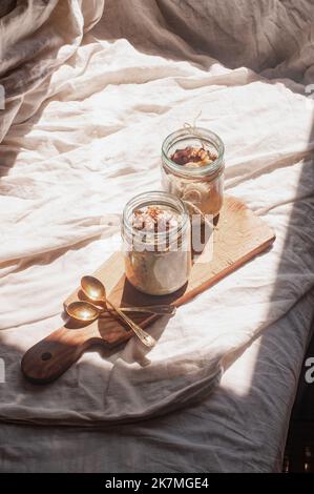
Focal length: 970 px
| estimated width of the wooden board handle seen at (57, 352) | 4.2 cm |
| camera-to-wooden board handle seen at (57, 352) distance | 111.2 cm |
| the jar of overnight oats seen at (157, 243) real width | 7.8 cm |
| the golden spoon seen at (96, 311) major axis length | 12.9 cm |
